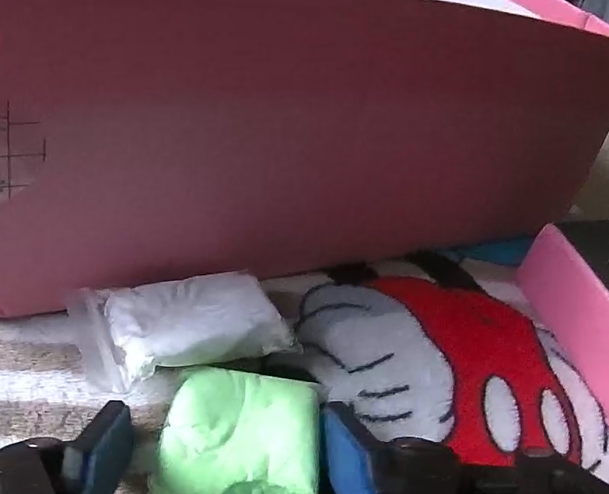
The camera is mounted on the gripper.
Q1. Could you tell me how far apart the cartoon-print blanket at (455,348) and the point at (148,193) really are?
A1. Somewhere around 114 millimetres.

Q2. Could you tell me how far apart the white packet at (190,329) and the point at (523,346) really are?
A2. Somewhere around 123 millimetres.

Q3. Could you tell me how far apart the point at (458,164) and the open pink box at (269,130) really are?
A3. Somewhere around 79 millimetres.

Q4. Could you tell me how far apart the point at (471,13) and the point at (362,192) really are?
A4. Somewhere around 70 millimetres.

